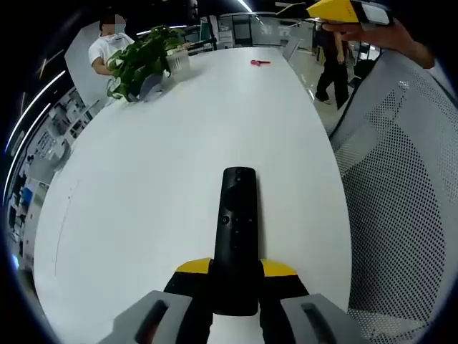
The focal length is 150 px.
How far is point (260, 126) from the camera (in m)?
0.24
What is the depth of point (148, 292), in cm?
11.7
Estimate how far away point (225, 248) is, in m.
0.11
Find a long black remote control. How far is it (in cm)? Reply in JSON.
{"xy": [234, 270], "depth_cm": 10.0}
